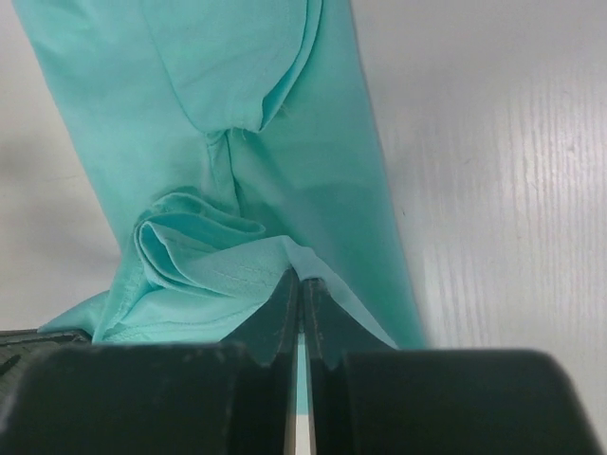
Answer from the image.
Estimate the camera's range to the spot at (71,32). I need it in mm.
About 242 mm.

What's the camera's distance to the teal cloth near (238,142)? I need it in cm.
Estimated at 22.1 cm.

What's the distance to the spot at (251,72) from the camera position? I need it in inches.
Depth: 8.0 in.

